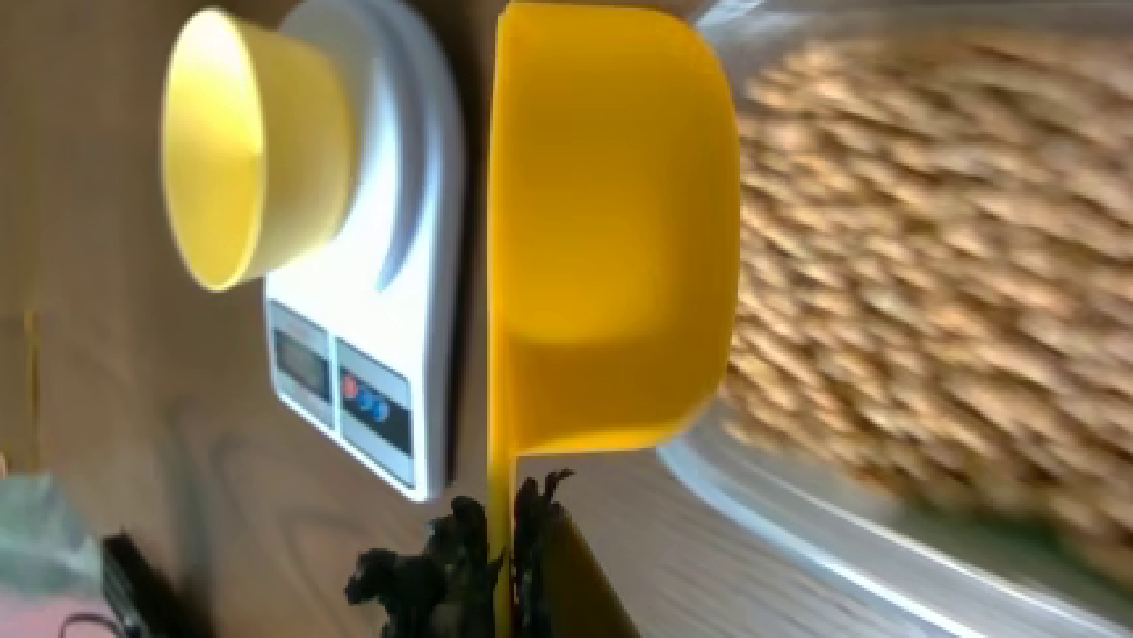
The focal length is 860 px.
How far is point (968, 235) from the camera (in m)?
0.161
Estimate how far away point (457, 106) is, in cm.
34.7
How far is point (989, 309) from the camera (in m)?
0.159
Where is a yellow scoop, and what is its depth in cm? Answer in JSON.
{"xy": [612, 156], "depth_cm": 10.1}
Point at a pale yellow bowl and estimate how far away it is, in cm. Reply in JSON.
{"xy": [262, 125], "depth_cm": 31.9}
